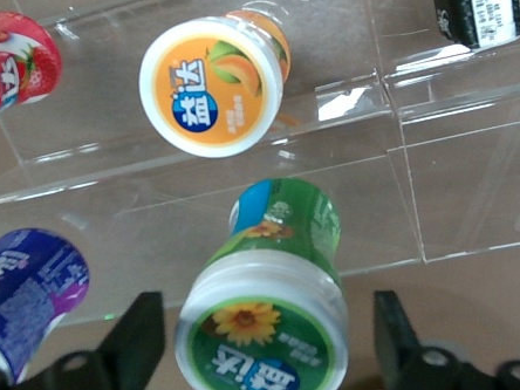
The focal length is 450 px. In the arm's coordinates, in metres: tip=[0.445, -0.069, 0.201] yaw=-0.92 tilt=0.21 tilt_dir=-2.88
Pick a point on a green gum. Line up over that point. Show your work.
Green gum: at (267, 326)
Spot straight below the gripper: (271, 303)
Offset right in the picture ≈ 0.002 m
Offset up in the picture ≈ 0.007 m (measured in the arm's xy plane; from this camera angle, the point appears below the landing spot)
Picture right, in the arm's axes = (cos(yaw), sin(yaw)) = (cos(-0.92), sin(-0.92)) = (0.606, -0.796)
Picture up, in the arm's axes = (-sin(yaw), cos(yaw)) = (0.796, 0.606)
Move = offset right × picture right + offset up × picture up = 0.002 × (0.606, -0.796) + 0.007 × (0.796, 0.606) = (0.007, 0.003) m
Goal = tip + move = (0.445, -0.069) + (0.007, 0.003) = (0.452, -0.066) m
Distance to move = √(0.007² + 0.003²) = 0.008 m
Lined up before the move (within 0.02 m)? 0.008 < 0.02, so yes
